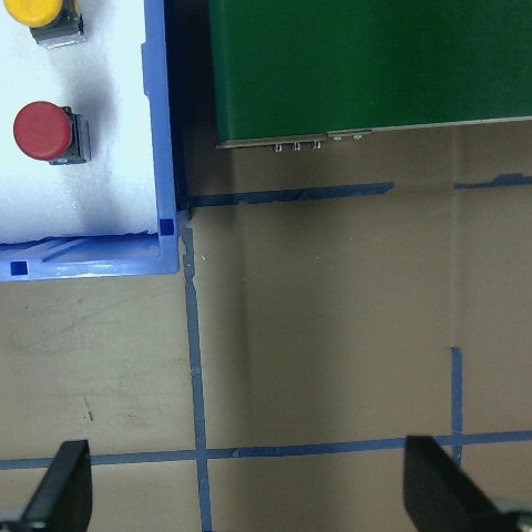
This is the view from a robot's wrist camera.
> How far would the fingers have to move in a straight line to touch the red button?
0.274 m
